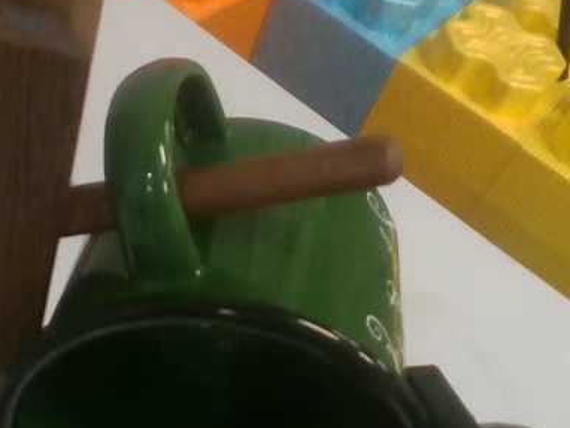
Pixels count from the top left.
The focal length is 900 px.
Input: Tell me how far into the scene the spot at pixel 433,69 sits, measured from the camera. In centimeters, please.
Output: Its depth is about 97.9 centimeters.
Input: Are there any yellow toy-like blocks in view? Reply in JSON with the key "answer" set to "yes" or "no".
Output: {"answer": "yes"}
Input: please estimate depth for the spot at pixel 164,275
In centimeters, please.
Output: Roughly 15.3 centimeters from the viewpoint.
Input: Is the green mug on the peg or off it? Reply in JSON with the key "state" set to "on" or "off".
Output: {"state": "on"}
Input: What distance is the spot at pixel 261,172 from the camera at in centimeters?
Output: Looks like 16.7 centimeters.
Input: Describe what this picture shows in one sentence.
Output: A green mug has its handle looped over a wooden peg, with orange, blue and yellow blocks on a white surface behind it.
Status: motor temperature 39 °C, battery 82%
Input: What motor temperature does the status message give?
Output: 39 °C
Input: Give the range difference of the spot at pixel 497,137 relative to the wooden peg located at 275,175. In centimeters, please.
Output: By about 79.1 centimeters.
